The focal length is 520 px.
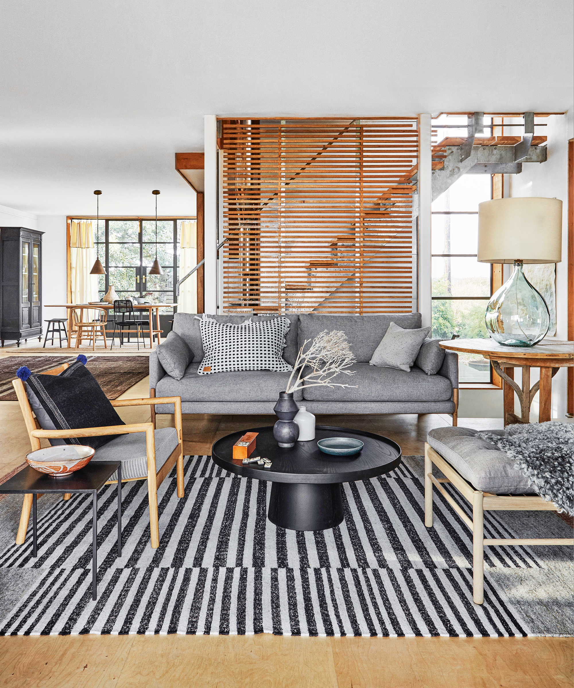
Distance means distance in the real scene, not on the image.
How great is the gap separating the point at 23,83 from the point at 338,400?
12.2 feet

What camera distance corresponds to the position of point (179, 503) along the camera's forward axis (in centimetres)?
261

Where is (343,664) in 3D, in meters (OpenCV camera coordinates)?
(0.16, 0.91, 1.46)

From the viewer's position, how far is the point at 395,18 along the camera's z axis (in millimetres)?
3260

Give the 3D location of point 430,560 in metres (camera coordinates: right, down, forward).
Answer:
(0.56, 0.85, 2.04)

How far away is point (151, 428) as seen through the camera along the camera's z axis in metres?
2.06

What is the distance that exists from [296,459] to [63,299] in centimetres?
1133

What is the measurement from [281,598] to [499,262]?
100 inches

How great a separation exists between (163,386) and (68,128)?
142 inches

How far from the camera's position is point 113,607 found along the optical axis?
1715 millimetres

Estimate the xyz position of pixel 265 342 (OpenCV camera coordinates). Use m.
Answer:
(-0.17, -0.01, 4.05)

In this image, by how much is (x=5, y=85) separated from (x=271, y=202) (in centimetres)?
251

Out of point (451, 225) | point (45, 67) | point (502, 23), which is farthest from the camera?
point (451, 225)

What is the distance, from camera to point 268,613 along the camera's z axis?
1691 mm

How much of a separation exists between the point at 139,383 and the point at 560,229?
4633 mm

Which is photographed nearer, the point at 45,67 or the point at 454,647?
the point at 454,647

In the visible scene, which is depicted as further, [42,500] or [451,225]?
[451,225]

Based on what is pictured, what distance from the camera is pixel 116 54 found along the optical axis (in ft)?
12.5

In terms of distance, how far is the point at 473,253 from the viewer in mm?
6254

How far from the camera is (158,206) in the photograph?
10875 mm

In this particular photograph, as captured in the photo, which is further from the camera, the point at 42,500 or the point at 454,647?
the point at 42,500

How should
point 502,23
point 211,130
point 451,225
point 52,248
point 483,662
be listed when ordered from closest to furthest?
point 483,662 → point 502,23 → point 211,130 → point 451,225 → point 52,248

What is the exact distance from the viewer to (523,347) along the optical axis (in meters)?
3.12
